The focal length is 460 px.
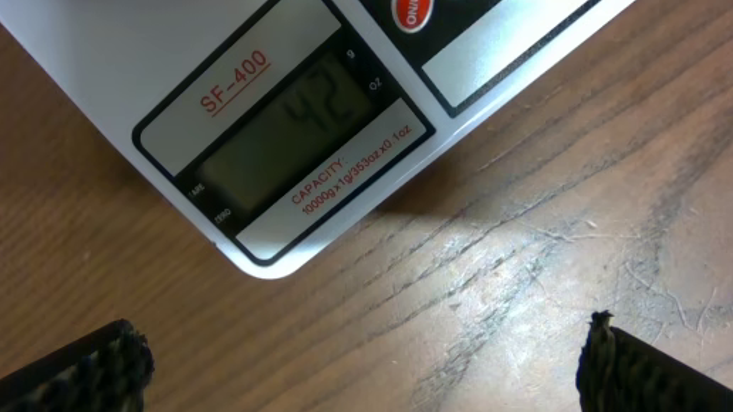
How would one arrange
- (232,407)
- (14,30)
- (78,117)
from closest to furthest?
(14,30), (78,117), (232,407)

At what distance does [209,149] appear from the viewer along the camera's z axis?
0.130 m

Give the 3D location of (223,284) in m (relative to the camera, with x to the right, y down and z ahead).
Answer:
(-0.050, 0.027, 0.162)

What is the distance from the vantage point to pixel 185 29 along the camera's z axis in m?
0.120

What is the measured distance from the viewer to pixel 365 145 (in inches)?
5.17

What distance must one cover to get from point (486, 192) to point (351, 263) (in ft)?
0.167

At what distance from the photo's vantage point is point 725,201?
0.480ft

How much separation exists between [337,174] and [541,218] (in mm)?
69

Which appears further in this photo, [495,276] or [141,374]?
[495,276]

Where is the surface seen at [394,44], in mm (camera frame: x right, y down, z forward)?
(7, -43, 122)

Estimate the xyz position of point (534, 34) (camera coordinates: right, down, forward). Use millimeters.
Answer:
(45, -46, 122)

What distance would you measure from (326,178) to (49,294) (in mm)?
115

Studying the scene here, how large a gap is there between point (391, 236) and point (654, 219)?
0.281 feet

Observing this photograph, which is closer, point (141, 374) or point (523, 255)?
point (141, 374)

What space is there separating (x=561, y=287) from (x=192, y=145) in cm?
12.6

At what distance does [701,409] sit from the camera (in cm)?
6.7

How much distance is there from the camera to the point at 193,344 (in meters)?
0.168

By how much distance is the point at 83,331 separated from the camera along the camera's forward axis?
0.169m

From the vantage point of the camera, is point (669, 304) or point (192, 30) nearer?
point (192, 30)

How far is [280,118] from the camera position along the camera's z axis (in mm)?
128

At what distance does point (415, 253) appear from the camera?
0.512 ft

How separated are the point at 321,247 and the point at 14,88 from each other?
11.4 cm

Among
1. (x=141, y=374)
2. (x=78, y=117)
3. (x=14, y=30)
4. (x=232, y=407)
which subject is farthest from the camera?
(x=232, y=407)
